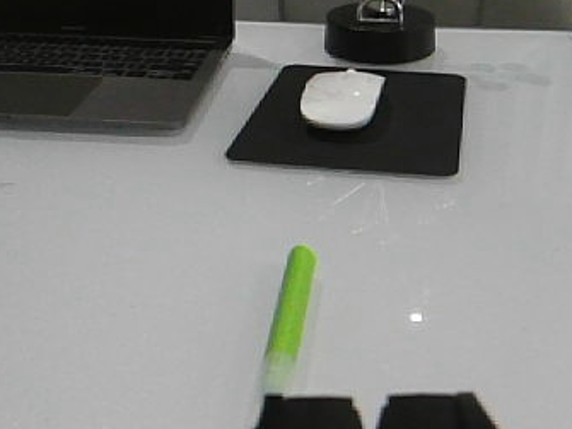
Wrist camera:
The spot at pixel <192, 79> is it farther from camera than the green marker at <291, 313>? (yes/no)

Yes

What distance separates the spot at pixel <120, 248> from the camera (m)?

Roughly 0.49 metres

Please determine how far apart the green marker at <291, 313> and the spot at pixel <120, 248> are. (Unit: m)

Roughly 0.13 metres

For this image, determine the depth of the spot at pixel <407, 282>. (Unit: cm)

Roughly 45 centimetres

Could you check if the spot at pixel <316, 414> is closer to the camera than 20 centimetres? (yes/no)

Yes

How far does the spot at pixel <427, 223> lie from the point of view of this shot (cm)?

Roughly 51 centimetres

